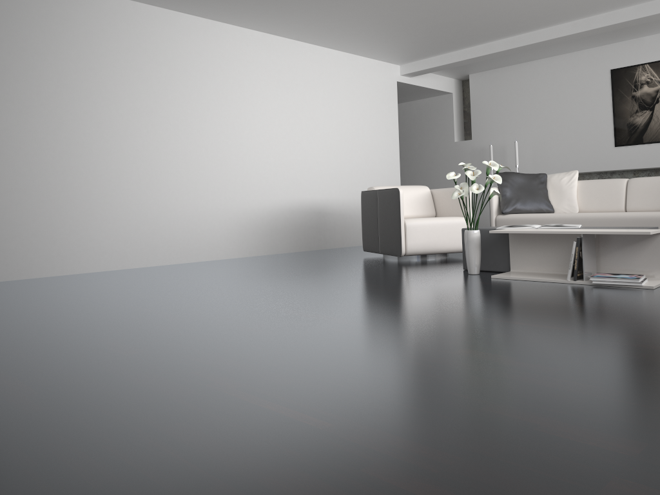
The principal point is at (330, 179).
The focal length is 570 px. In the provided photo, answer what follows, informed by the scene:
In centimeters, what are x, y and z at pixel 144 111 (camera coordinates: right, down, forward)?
(-175, -64, 536)

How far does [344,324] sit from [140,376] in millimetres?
940

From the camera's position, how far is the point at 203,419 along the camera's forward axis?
53.9 inches

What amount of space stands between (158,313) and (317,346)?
1.12m

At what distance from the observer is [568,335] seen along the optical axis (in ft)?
6.91

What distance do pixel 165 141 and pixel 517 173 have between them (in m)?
3.58

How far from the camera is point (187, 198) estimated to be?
562cm

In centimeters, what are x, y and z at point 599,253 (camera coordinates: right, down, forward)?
(170, 47, 357)

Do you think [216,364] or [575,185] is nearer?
[216,364]

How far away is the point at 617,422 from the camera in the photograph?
4.17 feet

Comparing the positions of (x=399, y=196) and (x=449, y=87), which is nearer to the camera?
(x=399, y=196)

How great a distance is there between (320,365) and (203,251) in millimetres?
4105

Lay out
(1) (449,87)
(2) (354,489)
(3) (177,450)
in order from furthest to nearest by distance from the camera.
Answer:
(1) (449,87) > (3) (177,450) > (2) (354,489)

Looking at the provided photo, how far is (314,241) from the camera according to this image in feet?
22.2

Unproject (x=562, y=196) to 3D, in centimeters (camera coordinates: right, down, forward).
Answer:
(236, 18, 576)

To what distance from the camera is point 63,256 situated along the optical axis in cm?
478

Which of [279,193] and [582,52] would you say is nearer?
[279,193]

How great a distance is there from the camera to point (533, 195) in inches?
227

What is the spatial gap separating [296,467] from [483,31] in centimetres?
625

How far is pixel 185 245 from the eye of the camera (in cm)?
557

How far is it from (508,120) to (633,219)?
3.68 meters

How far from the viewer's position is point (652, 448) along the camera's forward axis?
1132 millimetres

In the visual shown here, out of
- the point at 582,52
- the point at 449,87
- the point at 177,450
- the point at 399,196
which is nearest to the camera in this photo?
the point at 177,450
